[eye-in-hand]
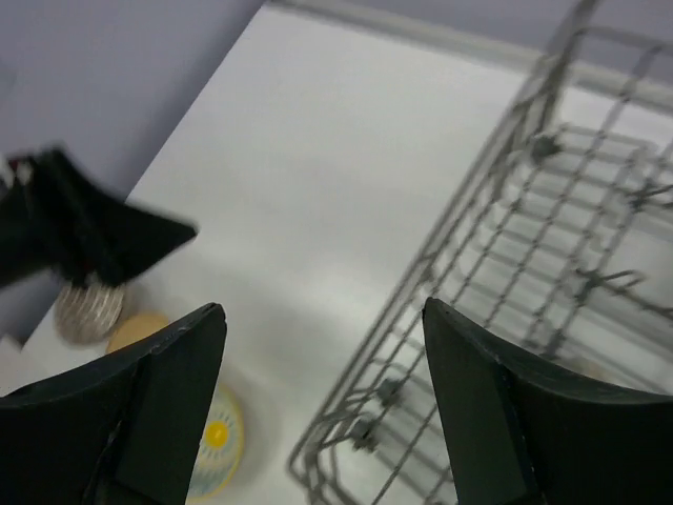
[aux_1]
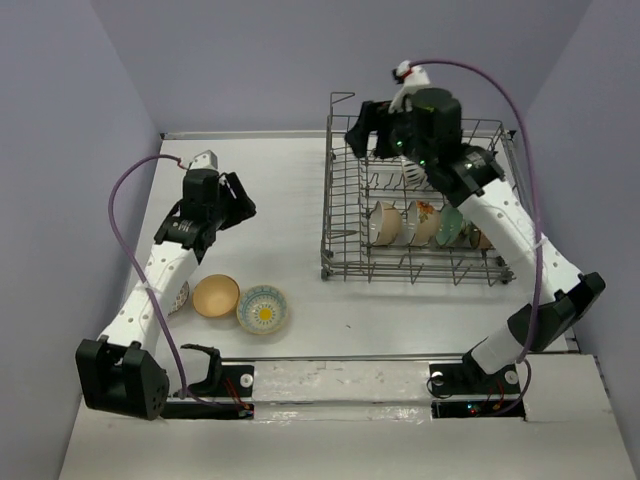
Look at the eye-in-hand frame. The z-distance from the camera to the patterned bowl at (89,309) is fifty-four centimetres.
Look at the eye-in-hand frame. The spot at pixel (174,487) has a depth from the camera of ten centimetres.
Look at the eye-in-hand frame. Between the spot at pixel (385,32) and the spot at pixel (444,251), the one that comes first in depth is the spot at pixel (444,251).
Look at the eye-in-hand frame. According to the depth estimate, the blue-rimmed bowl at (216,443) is forty-nine centimetres from the camera.
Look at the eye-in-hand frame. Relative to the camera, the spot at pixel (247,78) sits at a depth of sixty-nine centimetres.
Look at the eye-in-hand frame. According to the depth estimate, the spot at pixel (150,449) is nine centimetres from the camera.
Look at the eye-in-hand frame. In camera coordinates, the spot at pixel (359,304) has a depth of fifty-one centimetres.
